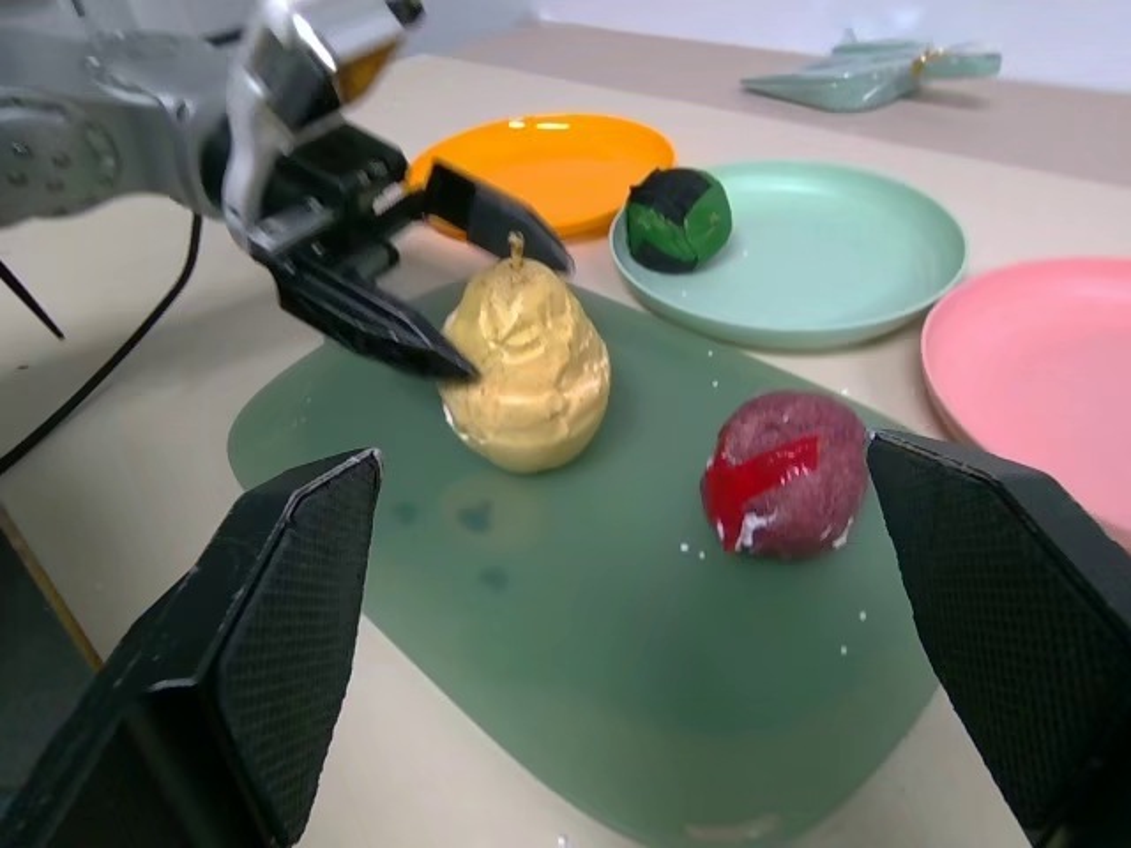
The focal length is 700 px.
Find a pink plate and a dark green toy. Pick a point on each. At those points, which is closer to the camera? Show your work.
Pink plate: at (1027, 348), depth ≈ 32.2 cm
Dark green toy: at (677, 216), depth ≈ 37.9 cm
Depths: 32.2 < 37.9
Answer: pink plate
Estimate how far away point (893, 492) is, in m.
0.09
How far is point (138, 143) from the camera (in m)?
0.27
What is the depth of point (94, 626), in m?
0.26
